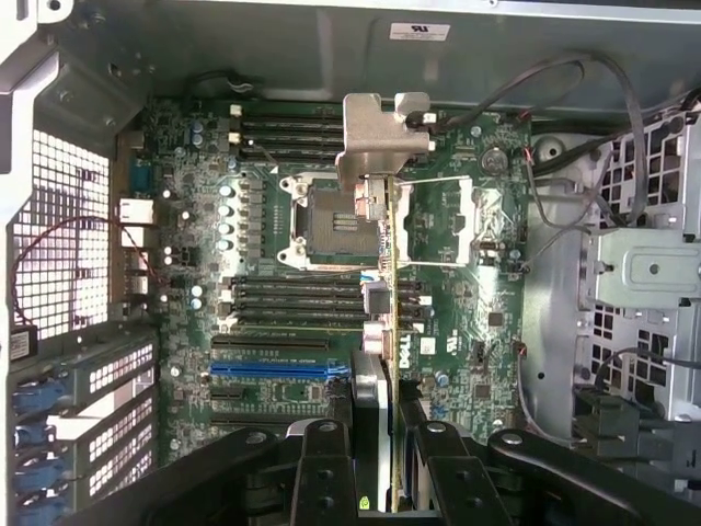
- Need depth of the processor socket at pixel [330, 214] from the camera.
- 33.1 cm
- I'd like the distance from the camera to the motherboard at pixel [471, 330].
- 33.9 cm
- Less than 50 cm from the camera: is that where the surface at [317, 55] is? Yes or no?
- Yes
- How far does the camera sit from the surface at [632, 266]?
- 26.1 cm
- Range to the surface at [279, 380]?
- 33.8 cm
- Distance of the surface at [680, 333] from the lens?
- 26.7 cm
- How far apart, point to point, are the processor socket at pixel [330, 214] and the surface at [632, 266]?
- 20.5 cm
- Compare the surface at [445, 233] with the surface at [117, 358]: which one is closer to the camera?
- The surface at [117, 358]
